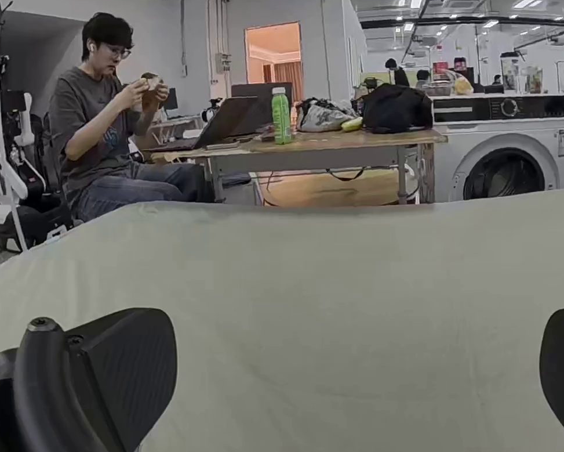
The surface at [195, 47] to the surface at [406, 26], how far?
Options: 315 cm | 479 cm
479 cm
The surface at [411, 99] to the surface at [478, 151], how far?
Options: 67 cm | 32 cm | 141 cm | 15 cm
32 cm
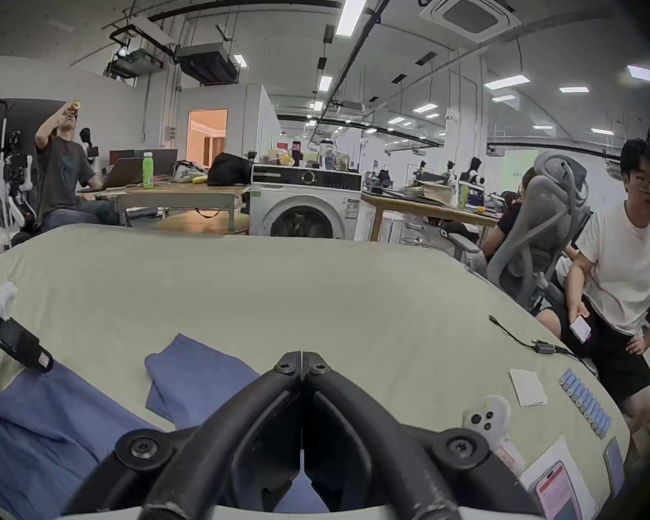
The surface at [446, 241] to the surface at [393, 172], how far?
Options: 707 cm | 251 cm | 421 cm
421 cm
The surface at [128, 152] to the surface at [225, 303], how far?
Options: 319 cm | 554 cm
554 cm
